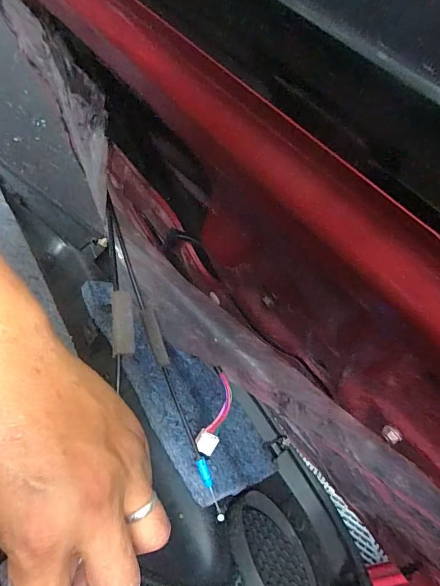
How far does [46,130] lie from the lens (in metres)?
0.97

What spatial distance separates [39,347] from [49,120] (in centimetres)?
93.8

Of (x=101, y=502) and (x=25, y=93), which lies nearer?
(x=101, y=502)

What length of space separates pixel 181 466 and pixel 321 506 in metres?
0.35

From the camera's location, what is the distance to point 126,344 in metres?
0.27

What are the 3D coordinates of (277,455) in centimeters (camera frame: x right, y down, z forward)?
(10.8, 30.5, 71.8)

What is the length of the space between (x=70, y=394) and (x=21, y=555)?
70 millimetres

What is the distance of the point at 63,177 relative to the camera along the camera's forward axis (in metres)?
1.09

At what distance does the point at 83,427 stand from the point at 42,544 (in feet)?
0.16

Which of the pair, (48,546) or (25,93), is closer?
(48,546)

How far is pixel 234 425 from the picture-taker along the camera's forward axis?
0.69 metres

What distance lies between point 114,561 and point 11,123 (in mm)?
1052

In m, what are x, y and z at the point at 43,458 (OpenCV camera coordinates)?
(-0.080, 0.075, 0.173)

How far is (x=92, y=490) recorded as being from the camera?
0.568ft

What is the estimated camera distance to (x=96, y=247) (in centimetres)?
67.5

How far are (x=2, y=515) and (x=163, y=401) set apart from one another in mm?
327

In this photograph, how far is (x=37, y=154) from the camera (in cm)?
102.2

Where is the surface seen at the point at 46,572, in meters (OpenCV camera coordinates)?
(-0.073, 0.119, 0.162)

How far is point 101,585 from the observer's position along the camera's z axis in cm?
17.4

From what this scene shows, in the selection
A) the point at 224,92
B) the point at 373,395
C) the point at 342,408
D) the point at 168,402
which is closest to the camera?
the point at 224,92

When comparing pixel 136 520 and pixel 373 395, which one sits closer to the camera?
pixel 136 520

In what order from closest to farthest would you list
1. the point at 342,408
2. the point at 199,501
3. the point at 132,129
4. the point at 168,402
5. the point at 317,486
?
1. the point at 342,408
2. the point at 199,501
3. the point at 168,402
4. the point at 132,129
5. the point at 317,486

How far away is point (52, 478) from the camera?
169 millimetres
